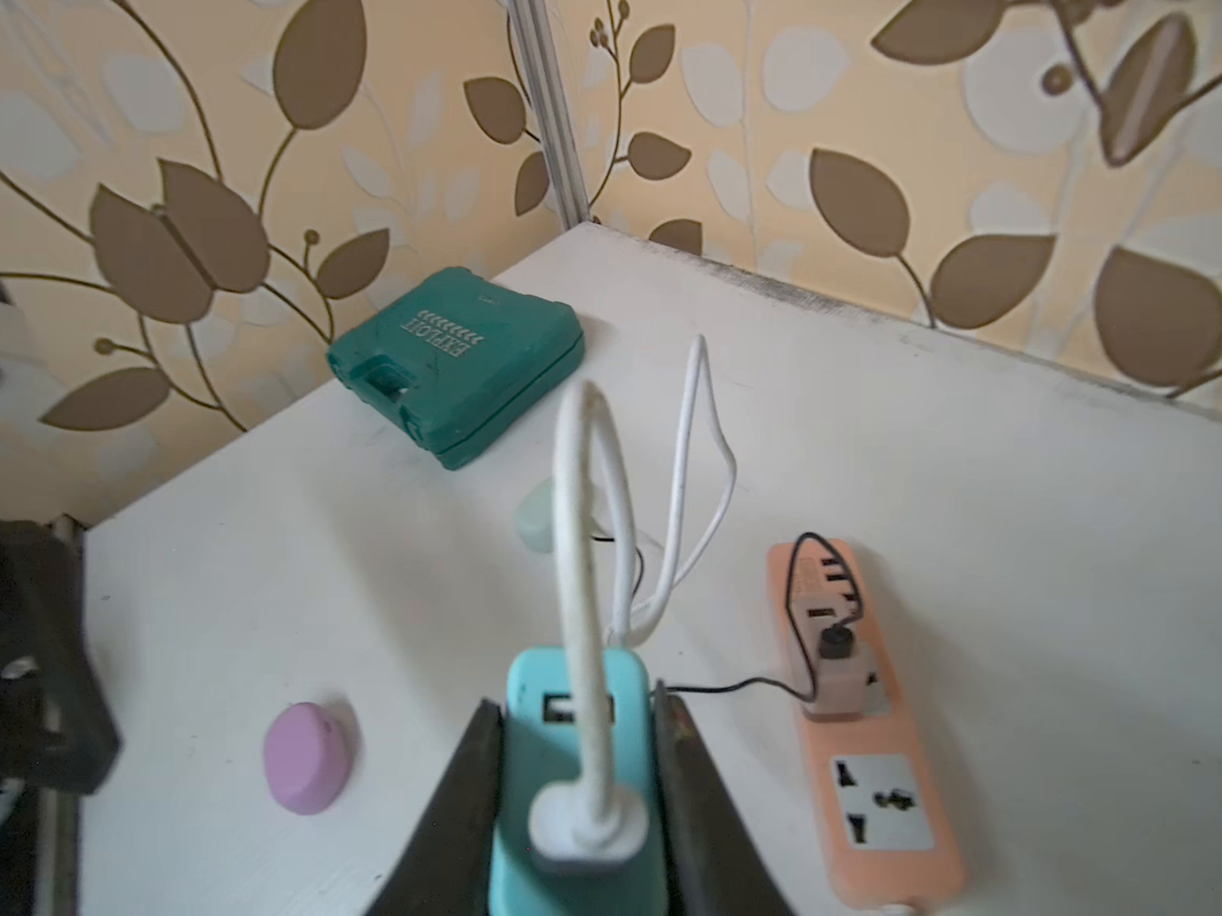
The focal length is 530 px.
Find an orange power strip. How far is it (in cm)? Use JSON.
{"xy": [887, 834], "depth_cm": 22.6}
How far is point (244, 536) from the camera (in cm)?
50.1
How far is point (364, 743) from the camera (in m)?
0.341
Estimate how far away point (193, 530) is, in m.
0.524
